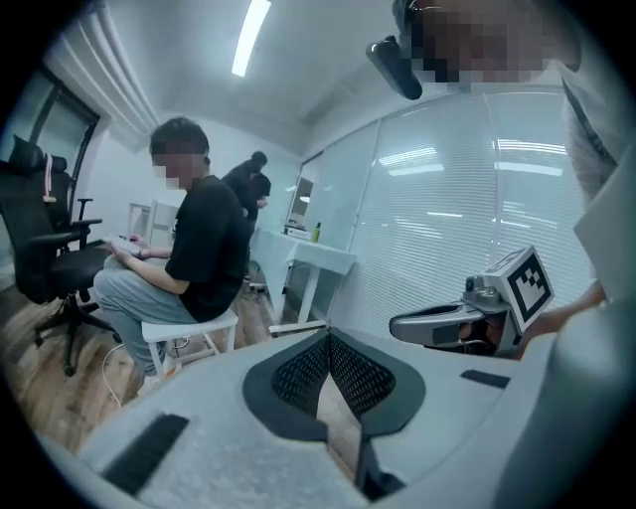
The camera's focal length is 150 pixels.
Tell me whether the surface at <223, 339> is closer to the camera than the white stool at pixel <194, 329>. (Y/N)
N.
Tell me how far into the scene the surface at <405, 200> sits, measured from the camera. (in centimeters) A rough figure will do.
It's about 101 centimeters away.
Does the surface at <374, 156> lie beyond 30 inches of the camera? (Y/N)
Y.
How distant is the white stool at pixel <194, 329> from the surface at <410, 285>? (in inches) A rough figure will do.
My estimate is 46 inches.
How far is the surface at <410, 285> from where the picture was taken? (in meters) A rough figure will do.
Looks like 0.91 meters.
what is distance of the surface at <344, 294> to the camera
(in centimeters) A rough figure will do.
Around 136 centimeters.
